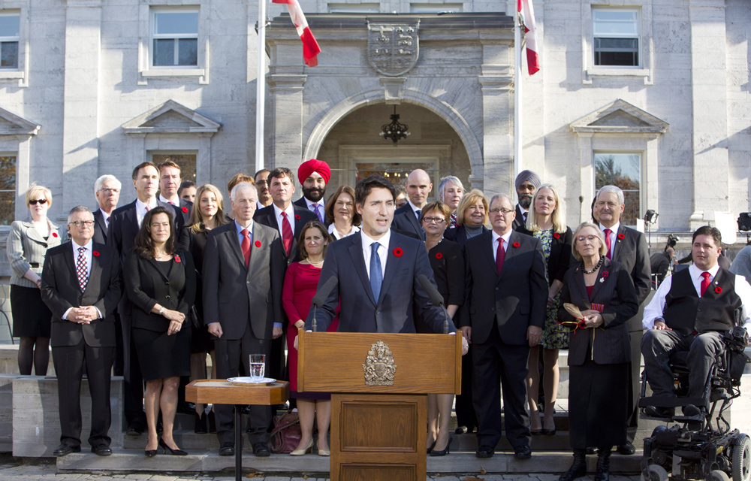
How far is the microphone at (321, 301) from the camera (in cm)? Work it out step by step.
Opposite edges: (336, 276), (311, 331)
Physical size across the line of sight ≈ 36.0 cm
Apparent size = √((336 - 311)² + (331 - 276)²) = 60 px
Focal length ≈ 710 px
Distance from the camera = focal length · physical size / apparent size = 710 · 36.0 / 60 = 426.0 cm
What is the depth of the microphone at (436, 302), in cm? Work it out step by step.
Opposite edges: (419, 274), (448, 333)
Physical size across the line of sight ≈ 38.6 cm
Apparent size = √((448 - 419)² + (333 - 274)²) = 66 px
Distance from the camera = focal length · physical size / apparent size = 710 · 38.6 / 66 = 415.2 cm
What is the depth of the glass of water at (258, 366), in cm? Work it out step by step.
Opposite edges: (259, 353), (259, 381)
Physical size across the line of sight ≈ 18.6 cm
Apparent size = 381 - 353 = 28 px
Distance from the camera = focal length · physical size / apparent size = 710 · 18.6 / 28 = 471.6 cm
